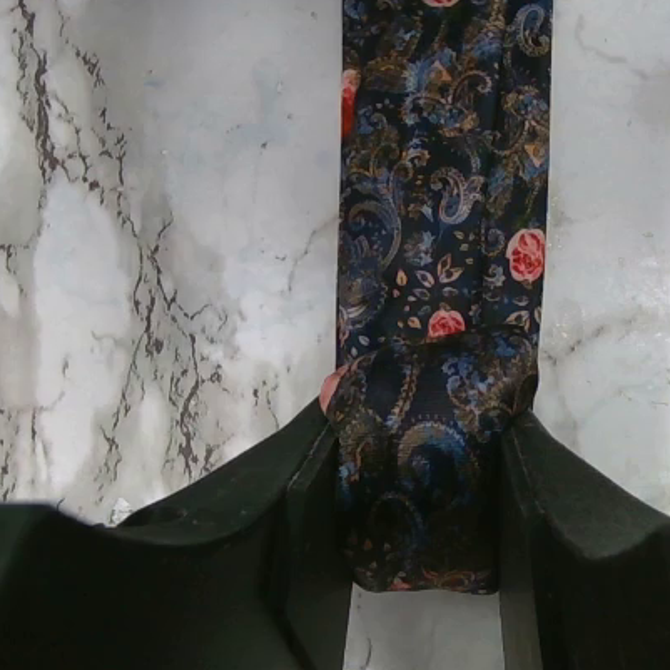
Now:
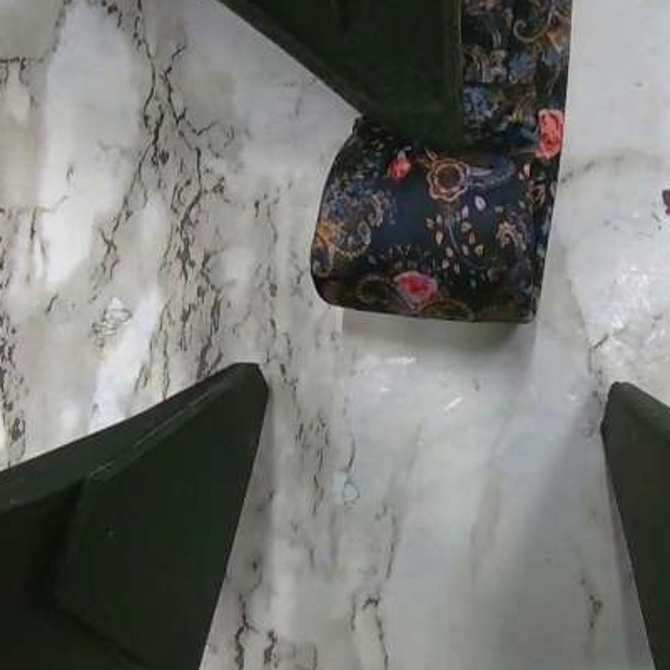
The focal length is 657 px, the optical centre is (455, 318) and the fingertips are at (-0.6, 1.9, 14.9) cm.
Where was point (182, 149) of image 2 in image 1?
[176, 336]
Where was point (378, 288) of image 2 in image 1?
[391, 510]
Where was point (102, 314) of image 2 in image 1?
[110, 516]
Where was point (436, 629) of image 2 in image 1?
out of view
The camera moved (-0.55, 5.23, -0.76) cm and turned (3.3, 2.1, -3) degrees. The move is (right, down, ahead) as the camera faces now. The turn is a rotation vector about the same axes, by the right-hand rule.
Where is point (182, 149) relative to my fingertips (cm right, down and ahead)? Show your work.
In image 1: (176, 336)
Lens distortion: small
With the camera's turn undone = (176, 336) rotated by (-3.3, -2.1, 3) degrees = (145, 359)
Parallax in y = 359 − 149 = 210 px
Pixels from centre = 359 − 318 = 41 px
Depth = (focal length × move down − pixels from centre × move ahead) ÷ parallax = (657 × 5.23 − 41 × (-0.76)) ÷ 210 = (3436.11 − (-31.16)) ÷ 210 = 3467.27 ÷ 210 = 16.5 cm
Right of the camera = (x − centre x) × depth ÷ focal length = (182 − 455) × 16.5 ÷ 657 = -6.9 cm
Down from the camera = (y − centre y) × depth ÷ focal length = (149 − 318) × 16.5 ÷ 657 = -4.2 cm
From the fingertips = (right, down, depth) − fingertips = (-6.9, -4.2, 16.5) − (-0.6, 1.9, 14.9) = (-6.3, -6.1, 1.6) cm
Is that point where the fingertips would close? no
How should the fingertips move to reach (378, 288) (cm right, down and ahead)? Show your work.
In image 1: (391, 510)
Lens distortion: small
With the camera's turn undone = (391, 510) rotated by (-3.3, -2.1, 3) degrees = (354, 548)
Parallax in y = 548 − 288 = 260 px
Pixels from centre = 548 − 318 = 230 px
Depth = (focal length × move down − pixels from centre × move ahead) ÷ parallax = (657 × 5.23 − 230 × (-0.76)) ÷ 260 = (3436.11 − (-174.8)) ÷ 260 = 3610.91 ÷ 260 = 13.9 cm
Right of the camera = (x − centre x) × depth ÷ focal length = (378 − 455) × 13.9 ÷ 657 = -1.6 cm
Down from the camera = (y − centre y) × depth ÷ focal length = (288 − 318) × 13.9 ÷ 657 = -0.6 cm
From the fingertips = (right, down, depth) − fingertips = (-1.6, -0.6, 13.9) − (-0.6, 1.9, 14.9) = (-1.0, -2.5, -1.0) cm
Is that point where the fingertips would close? no
